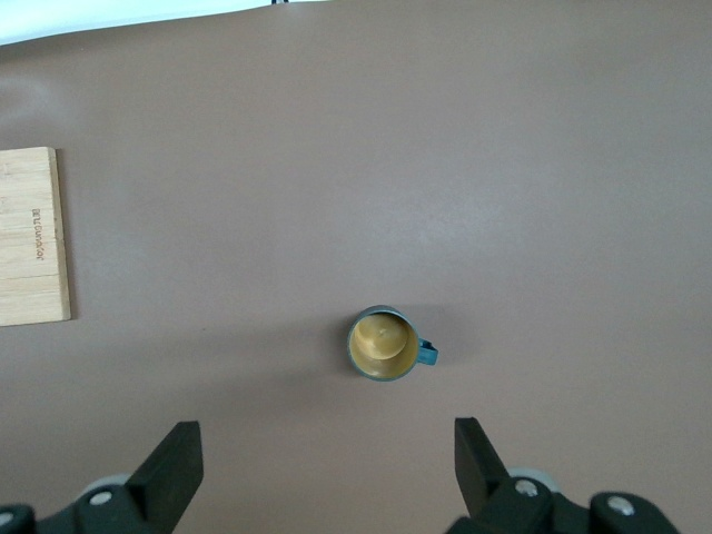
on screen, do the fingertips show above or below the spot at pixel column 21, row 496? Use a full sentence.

The fingertips appear above the spot at pixel column 21, row 496 in the camera image.

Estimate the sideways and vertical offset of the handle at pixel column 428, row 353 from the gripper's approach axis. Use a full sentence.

The alignment correction needed for the handle at pixel column 428, row 353 in the tool frame is 0.095 meters to the right and 0.077 meters down.

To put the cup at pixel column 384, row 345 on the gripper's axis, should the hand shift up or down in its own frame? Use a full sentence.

To aim directly at the cup at pixel column 384, row 345, the end effector must shift, in its own frame, down.

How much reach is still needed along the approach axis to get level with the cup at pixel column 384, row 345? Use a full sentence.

The forward distance from the fingertips along the approach axis to the cup at pixel column 384, row 345 is 0.402 meters.

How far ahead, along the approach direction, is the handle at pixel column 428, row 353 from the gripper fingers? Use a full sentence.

Projected onto the approach axis, the distance from the fingertips to the handle at pixel column 428, row 353 comes to 0.328 meters.

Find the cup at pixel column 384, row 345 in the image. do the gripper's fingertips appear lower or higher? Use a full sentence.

In the image, the gripper's fingertips appear lower than the cup at pixel column 384, row 345.

